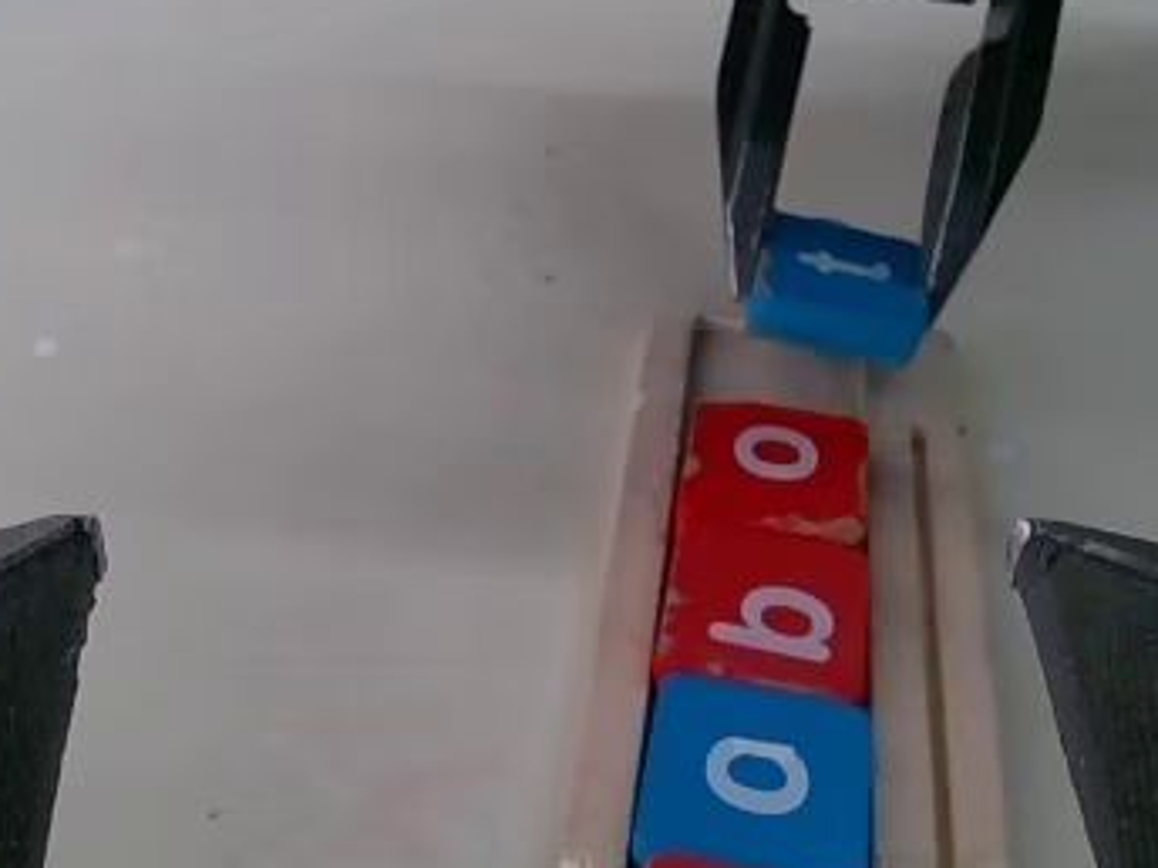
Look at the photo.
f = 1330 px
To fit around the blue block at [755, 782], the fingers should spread 3.1 centimeters.
